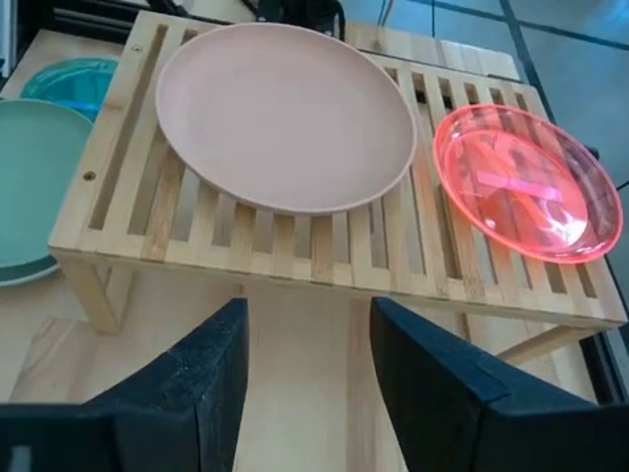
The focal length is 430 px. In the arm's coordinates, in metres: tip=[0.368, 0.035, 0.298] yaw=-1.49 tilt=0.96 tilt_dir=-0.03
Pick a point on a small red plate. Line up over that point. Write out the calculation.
Small red plate: pixel (528, 183)
Spot straight below the gripper: (227, 460)
Offset right in the picture: about 0.217 m
Offset up in the picture: about 0.184 m
Picture right, in the arm's axes = (cos(yaw), sin(yaw)) = (cos(-1.49), sin(-1.49)) = (0.081, -0.997)
Picture up, in the arm's axes = (-sin(yaw), cos(yaw)) = (0.997, 0.081)
Move = offset right * picture right + offset up * picture up = 0.217 * (0.081, -0.997) + 0.184 * (0.997, 0.081) = (0.201, -0.201) m
New position = tip + move = (0.368, 0.035) + (0.201, -0.201) = (0.569, -0.166) m
Length of the move = sqrt(0.201^2 + (-0.201)^2) = 0.284 m
Lined up to begin with (within 0.02 m)? 0.284 >= 0.02, so no
